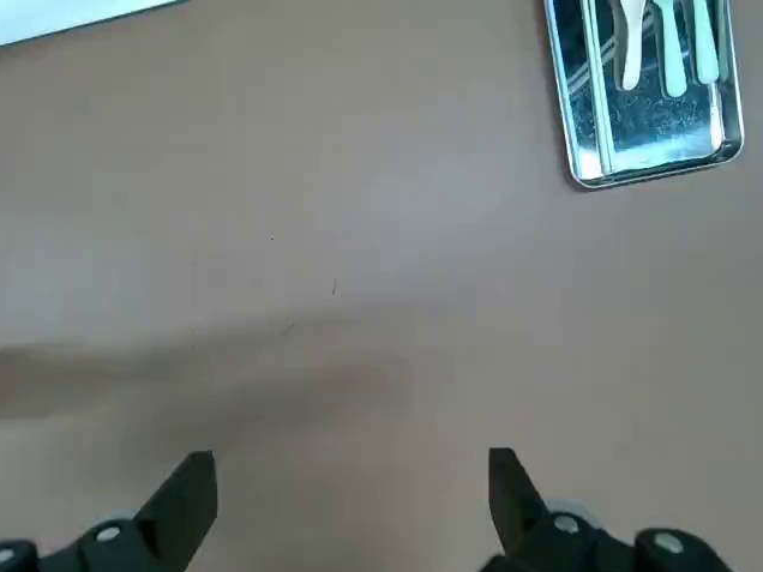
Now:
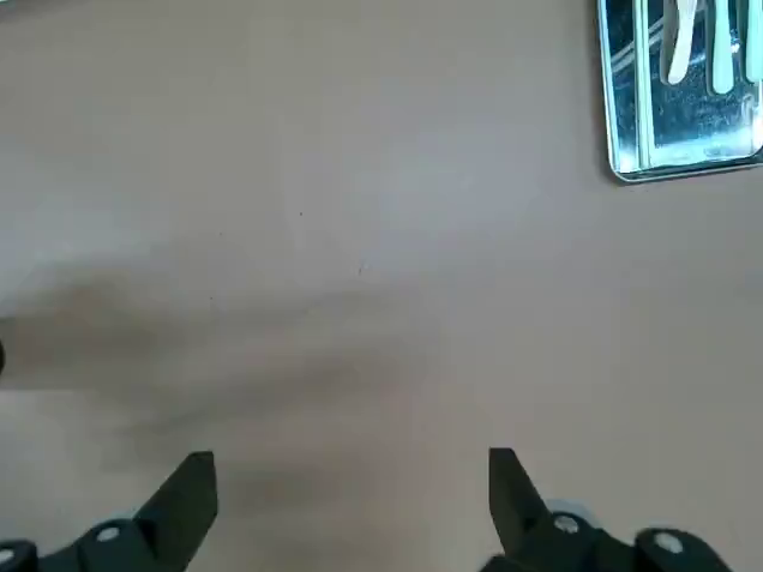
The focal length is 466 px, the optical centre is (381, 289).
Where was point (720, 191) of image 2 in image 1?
[683, 191]
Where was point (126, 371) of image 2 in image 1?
[112, 402]
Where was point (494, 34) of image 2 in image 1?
[450, 53]
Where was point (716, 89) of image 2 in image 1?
[670, 92]
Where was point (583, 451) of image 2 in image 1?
[568, 457]
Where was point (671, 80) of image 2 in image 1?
[625, 86]
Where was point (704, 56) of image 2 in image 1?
[656, 63]
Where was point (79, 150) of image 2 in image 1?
[57, 190]
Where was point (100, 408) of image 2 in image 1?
[88, 440]
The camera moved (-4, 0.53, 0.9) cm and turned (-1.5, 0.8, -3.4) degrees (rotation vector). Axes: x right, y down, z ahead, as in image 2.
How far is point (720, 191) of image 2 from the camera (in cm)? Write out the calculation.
Match in image 1: (683, 191)
Lens distortion: small
Without the rotation = (683, 191) rotated by (1.5, -0.8, 3.4) degrees = (681, 197)
Disparity in x = 681 - 720 = -39 px
Pixels from centre = 681 - 381 = 300 px
Depth = (focal length * move right - pixels from centre * move ahead) / disparity = (466 * (-4) - 300 * 0.9) / (-39) = (-1864 - 270) / (-39) = -2134 / (-39) = 54.7 cm
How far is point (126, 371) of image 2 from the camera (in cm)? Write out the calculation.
Match in image 1: (112, 402)
Lens distortion: small
Without the rotation = (112, 402) rotated by (1.5, -0.8, 3.4) degrees = (99, 374)
Disparity in x = 99 - 126 = -27 px
Pixels from centre = 99 - 381 = -282 px
Depth = (focal length * move right - pixels from centre * move ahead) / disparity = (466 * (-4) - (-282) * 0.9) / (-27) = (-1864 - (-253.8)) / (-27) = -1610.2 / (-27) = 59.6 cm
